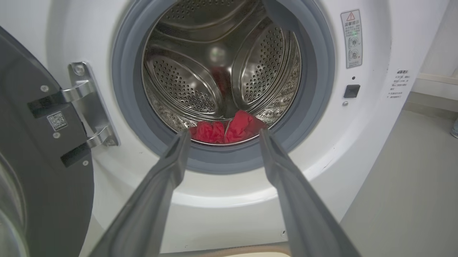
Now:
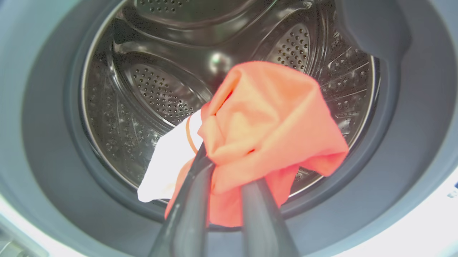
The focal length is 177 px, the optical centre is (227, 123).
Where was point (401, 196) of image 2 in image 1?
[310, 101]
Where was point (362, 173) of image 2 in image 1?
[298, 99]
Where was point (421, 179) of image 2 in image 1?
[315, 87]
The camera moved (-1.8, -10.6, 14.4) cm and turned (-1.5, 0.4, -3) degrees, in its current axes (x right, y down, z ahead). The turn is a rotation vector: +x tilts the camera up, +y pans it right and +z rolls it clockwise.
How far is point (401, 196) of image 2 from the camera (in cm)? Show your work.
In image 1: (310, 101)
Lens distortion: too large to triangulate
Estimated depth: about 15.4 cm
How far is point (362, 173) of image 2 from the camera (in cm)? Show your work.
In image 1: (298, 99)
Lens distortion: small
With the camera's turn undone = (298, 99) rotated by (1.5, -0.4, 3) degrees = (298, 98)
Disparity in y = 98 - 173 = -75 px
Pixels from centre = 98 - 123 = -25 px
Depth = (focal length * move down - pixels from centre * move ahead) / disparity = (177 * (-10.6) - (-25) * 14.4) / (-75) = (-1876.2 - (-360)) / (-75) = -1516.2 / (-75) = 20.2 cm
